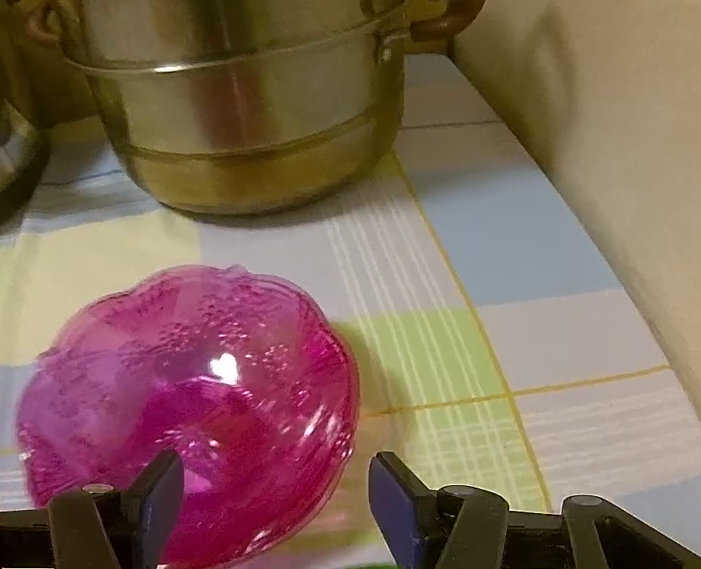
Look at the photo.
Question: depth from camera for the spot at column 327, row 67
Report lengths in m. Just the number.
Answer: 0.368

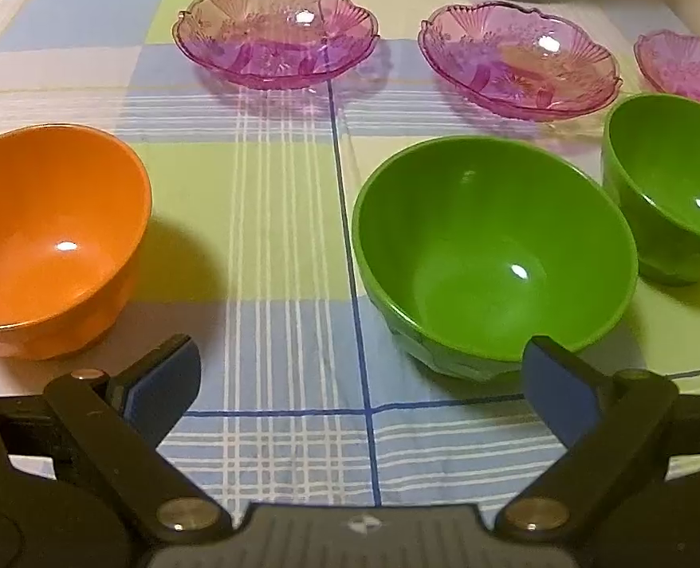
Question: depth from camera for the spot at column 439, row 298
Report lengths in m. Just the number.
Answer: 0.352

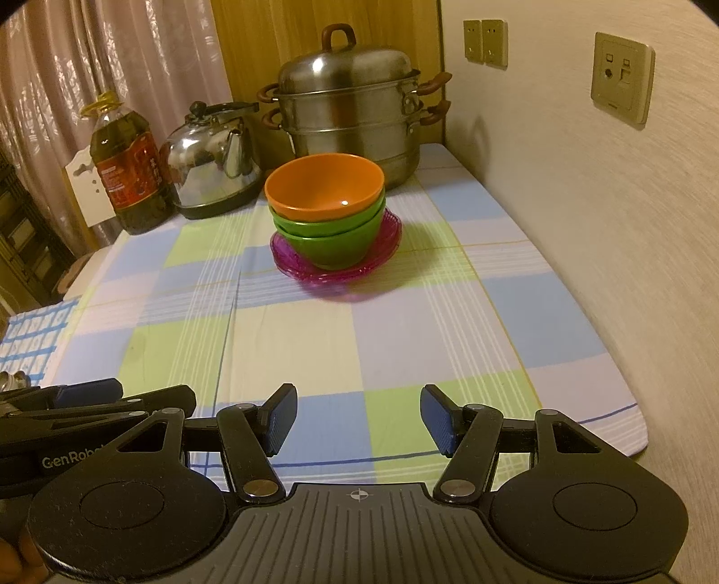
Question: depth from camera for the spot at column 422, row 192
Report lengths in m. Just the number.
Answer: 0.616

